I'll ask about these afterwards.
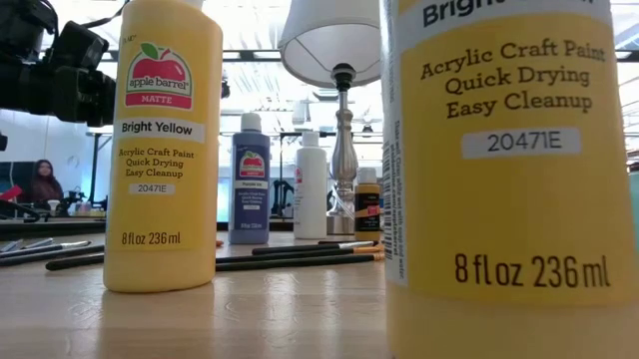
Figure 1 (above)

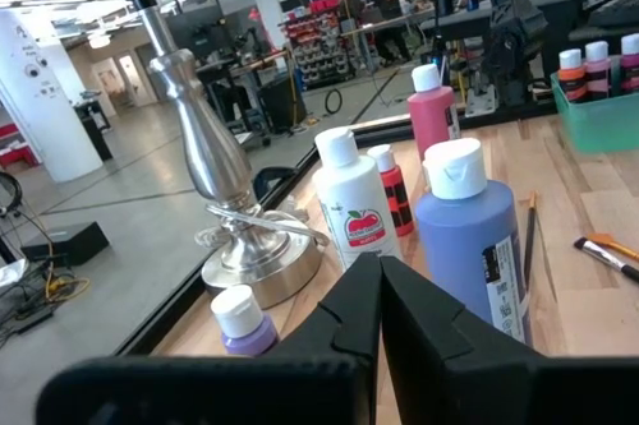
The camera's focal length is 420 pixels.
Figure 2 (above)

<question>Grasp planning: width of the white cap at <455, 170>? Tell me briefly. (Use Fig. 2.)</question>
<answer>Around 0.027 metres, I'd say.</answer>
